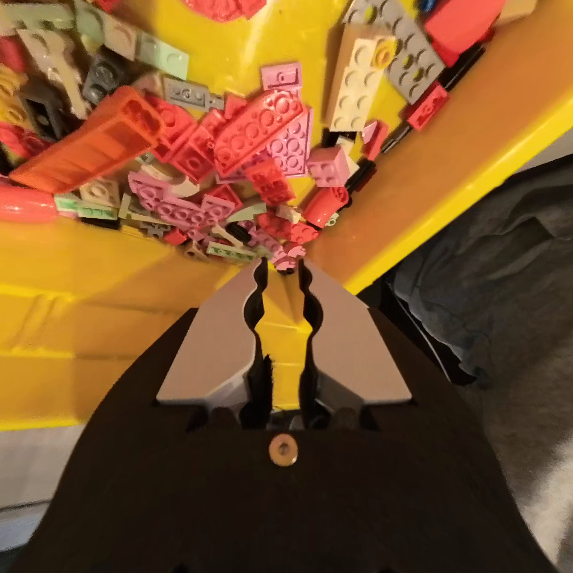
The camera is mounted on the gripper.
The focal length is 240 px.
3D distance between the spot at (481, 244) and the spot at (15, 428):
39.2 cm
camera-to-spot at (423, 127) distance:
11.8 cm
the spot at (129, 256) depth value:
13.6 cm
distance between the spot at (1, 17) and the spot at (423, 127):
15.8 cm
